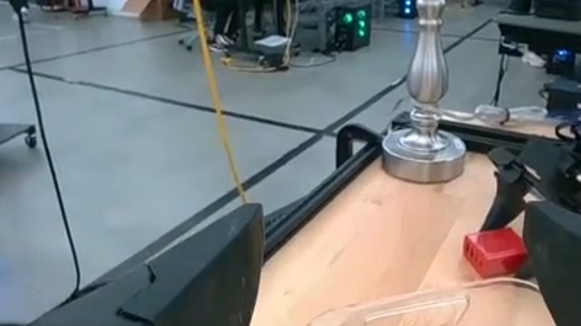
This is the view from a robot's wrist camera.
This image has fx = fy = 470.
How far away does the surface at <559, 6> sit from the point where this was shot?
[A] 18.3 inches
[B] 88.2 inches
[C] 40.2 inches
C
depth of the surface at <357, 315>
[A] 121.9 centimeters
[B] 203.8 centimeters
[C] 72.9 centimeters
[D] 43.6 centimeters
D
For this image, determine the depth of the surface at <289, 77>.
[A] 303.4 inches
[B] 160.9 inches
B
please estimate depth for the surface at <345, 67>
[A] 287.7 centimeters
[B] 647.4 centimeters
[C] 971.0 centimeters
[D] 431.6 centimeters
D
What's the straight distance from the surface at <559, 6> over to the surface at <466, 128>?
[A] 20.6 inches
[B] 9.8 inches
A
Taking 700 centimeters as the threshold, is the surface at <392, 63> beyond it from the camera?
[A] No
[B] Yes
A
